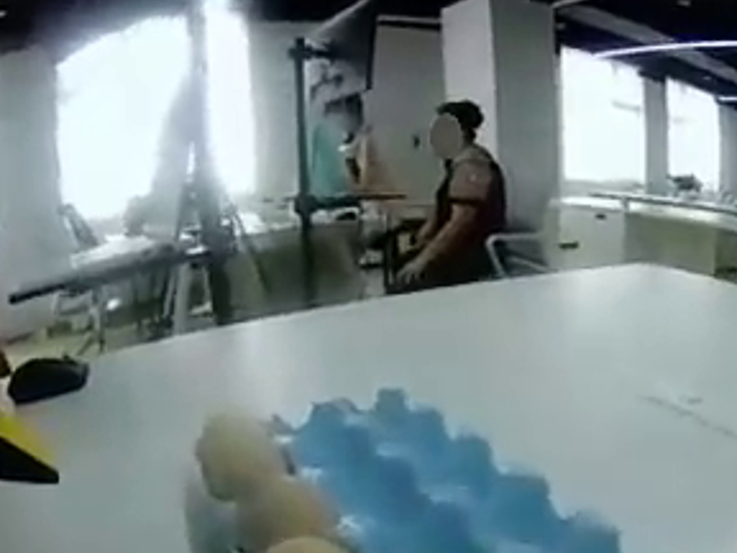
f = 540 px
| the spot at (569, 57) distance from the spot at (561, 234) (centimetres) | 296 |
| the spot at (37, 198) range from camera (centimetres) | 381 |
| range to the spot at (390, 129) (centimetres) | 495 |
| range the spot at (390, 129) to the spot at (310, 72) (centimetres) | 298 |
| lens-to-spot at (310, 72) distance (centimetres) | 205 |
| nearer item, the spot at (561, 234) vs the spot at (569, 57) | spot at (561, 234) |
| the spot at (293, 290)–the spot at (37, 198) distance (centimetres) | 302 |
